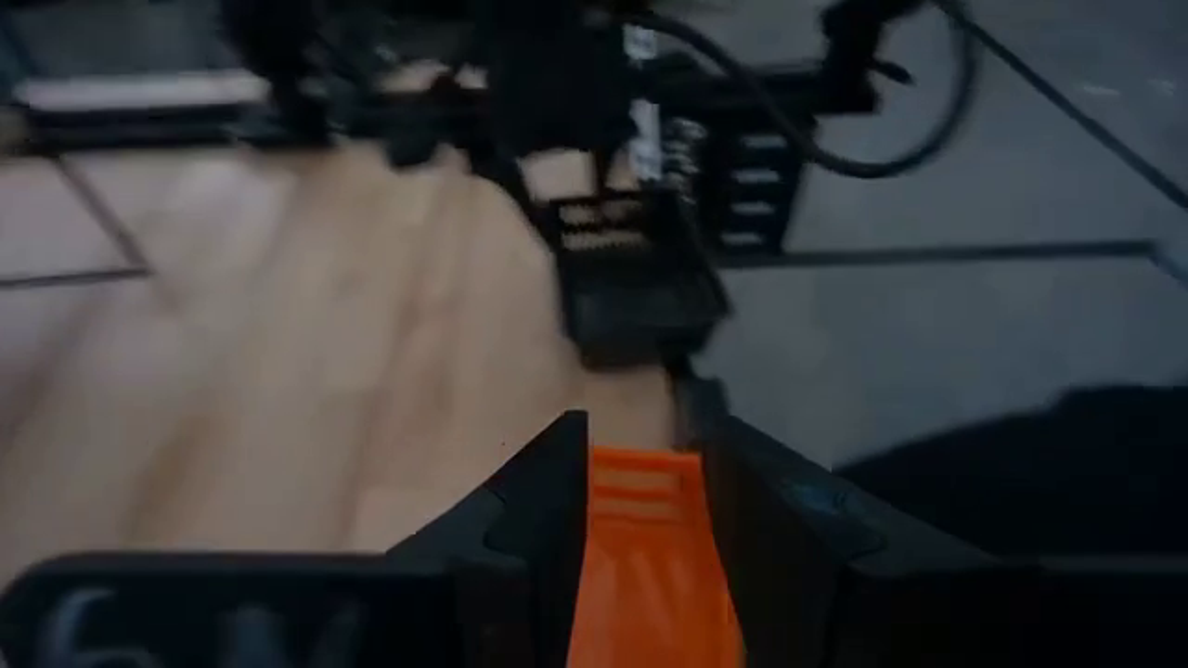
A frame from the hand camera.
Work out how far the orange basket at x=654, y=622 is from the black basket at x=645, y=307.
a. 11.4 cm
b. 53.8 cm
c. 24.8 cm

c.

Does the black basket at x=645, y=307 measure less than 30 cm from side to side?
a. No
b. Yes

b.

